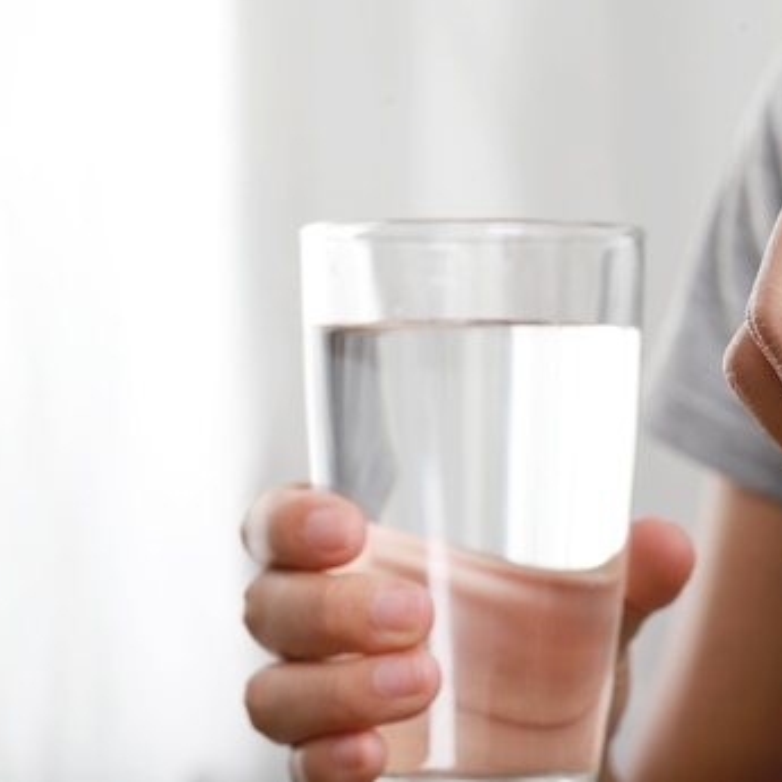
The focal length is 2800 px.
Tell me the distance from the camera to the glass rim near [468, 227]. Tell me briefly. Roughly 22.0 inches from the viewpoint.
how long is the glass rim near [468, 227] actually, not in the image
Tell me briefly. About 2.7 inches, I think.
